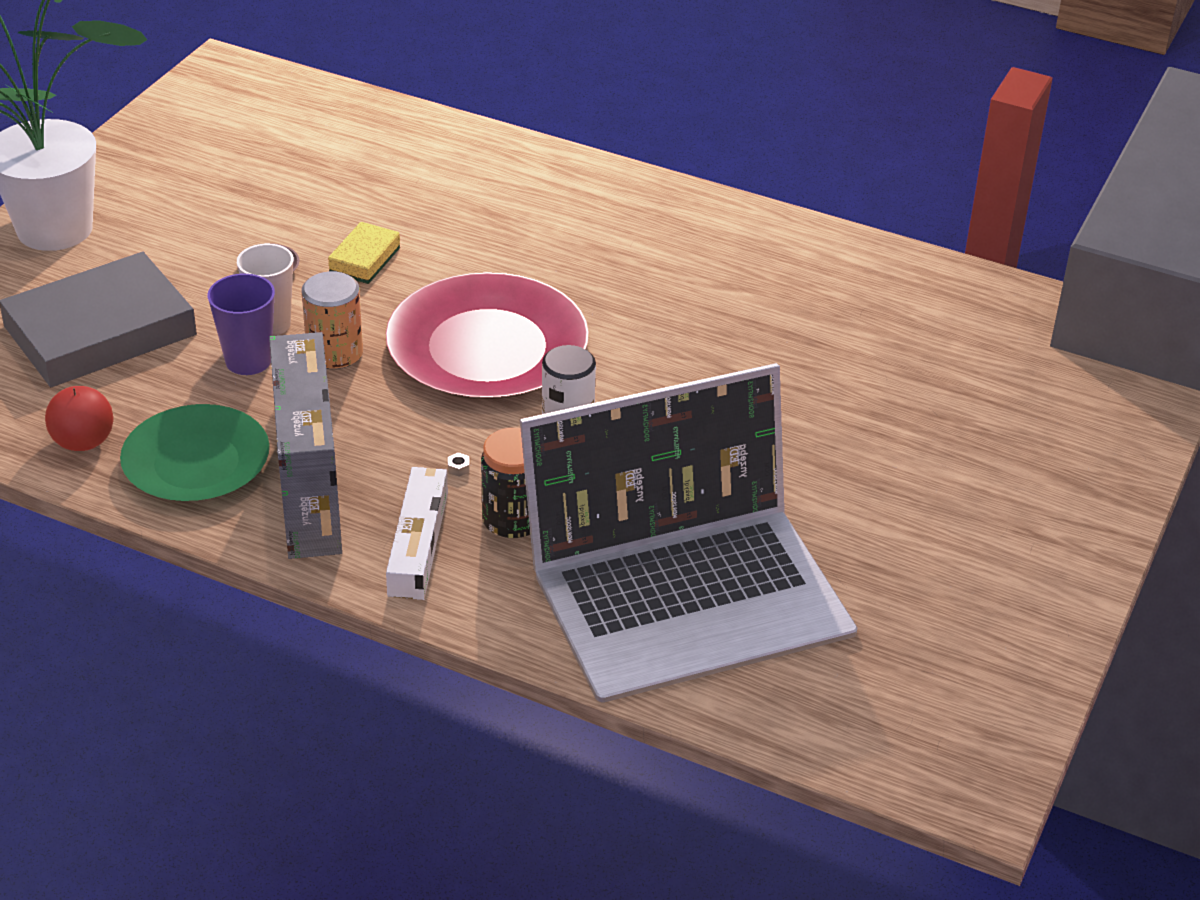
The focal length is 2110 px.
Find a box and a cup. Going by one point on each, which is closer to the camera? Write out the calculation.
Box: at (305, 445), depth ≈ 239.1 cm
Cup: at (243, 321), depth ≈ 267.3 cm
Compare the depths: 239.1 < 267.3
Closer: box
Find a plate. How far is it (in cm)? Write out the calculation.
Location: (482, 333)
Edge pixels: (386, 335), (587, 335)
Span in pixels = 587 − 386 = 201 px
Physical span ≈ 26.5 cm
Depth = focal length × physical span / span in pixels = 2110 × 26.5 / 201 = 278.2 cm
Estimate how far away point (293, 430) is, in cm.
241.0
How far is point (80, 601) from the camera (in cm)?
365.0
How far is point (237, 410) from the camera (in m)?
2.659
